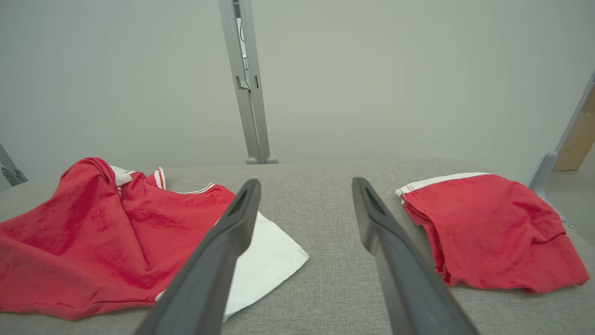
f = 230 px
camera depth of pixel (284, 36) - 23.7 in
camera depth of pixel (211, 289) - 2.5 in
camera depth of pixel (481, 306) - 8.2 in
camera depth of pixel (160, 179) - 15.7 in
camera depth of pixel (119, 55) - 25.4 in
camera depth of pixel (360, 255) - 10.3 in
